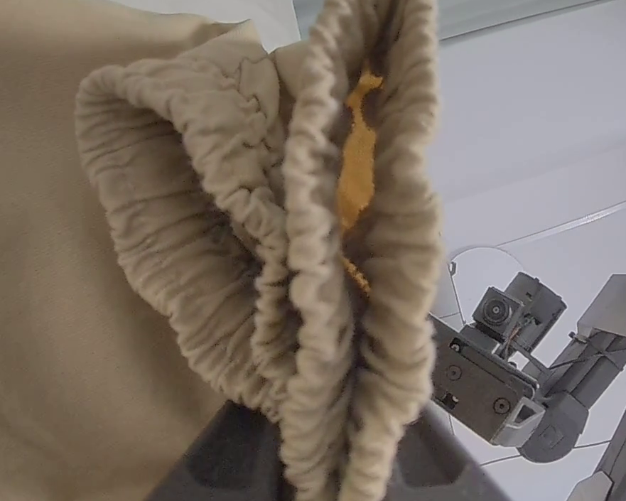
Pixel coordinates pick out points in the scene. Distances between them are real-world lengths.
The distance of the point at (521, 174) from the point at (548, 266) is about 755 mm.
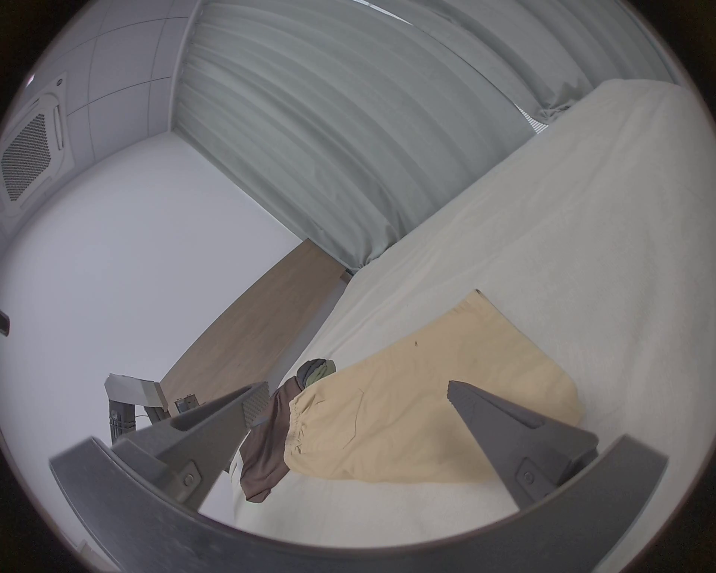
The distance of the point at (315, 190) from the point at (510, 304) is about 1265 mm.
